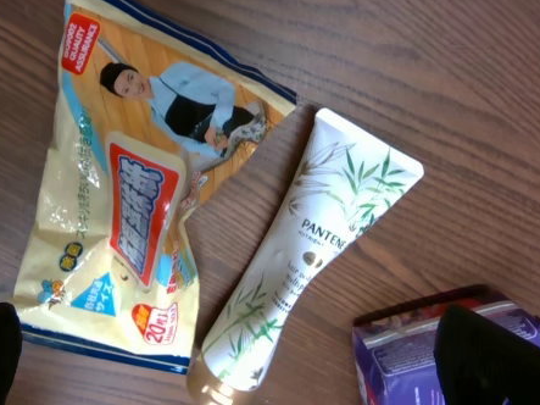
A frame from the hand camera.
### Judged from the camera's view, is the sentence 'the tube is not on the gripper's right' true or false?
false

### To push the tube away from the packet near <168, 111>, should I put my hand on the left or right side of the tube, as seen from the camera?
left

### If a printer prints this photo starting from its bottom edge, which of the tube or the packet near <168, 111> gets printed first?
the tube

